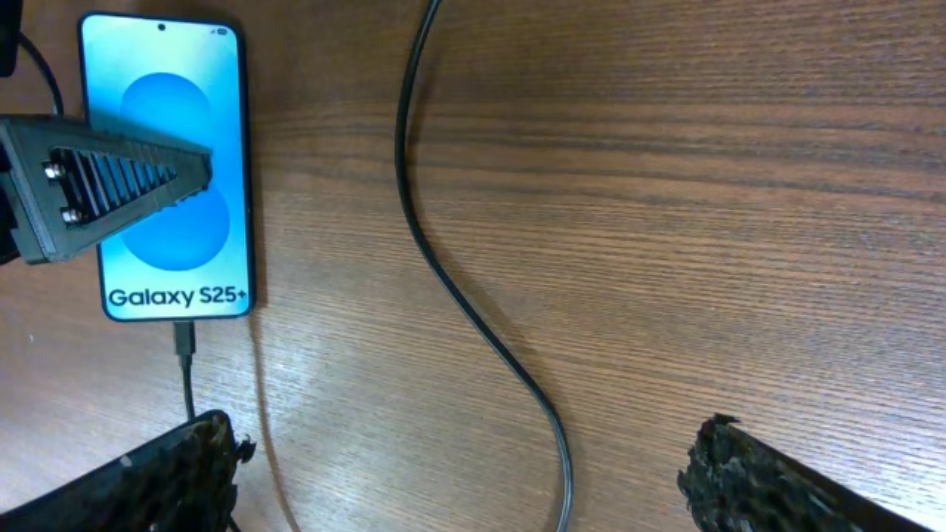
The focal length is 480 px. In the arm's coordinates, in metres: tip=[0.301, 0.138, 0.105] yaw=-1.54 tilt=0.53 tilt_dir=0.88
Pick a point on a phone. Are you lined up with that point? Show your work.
Phone: pixel (163, 64)
Spot straight below the gripper: (581, 326)
Offset right in the image: about -0.211 m
Offset up in the image: about 0.125 m
Image right, in the arm's axes = (cos(yaw), sin(yaw)) = (cos(-1.54), sin(-1.54)) = (0.031, -1.000)
Image up, in the arm's axes = (-sin(yaw), cos(yaw)) = (1.000, 0.031)
Move = offset right * image right + offset up * image up = -0.211 * (0.031, -1.000) + 0.125 * (1.000, 0.031) = (0.118, 0.215) m
Goal = tip + move = (0.301, 0.138) + (0.118, 0.215) = (0.419, 0.353) m
Distance to move = sqrt(0.118^2 + 0.215^2) = 0.245 m
Lined up (within 0.02 m)? 0.245 >= 0.02, so no
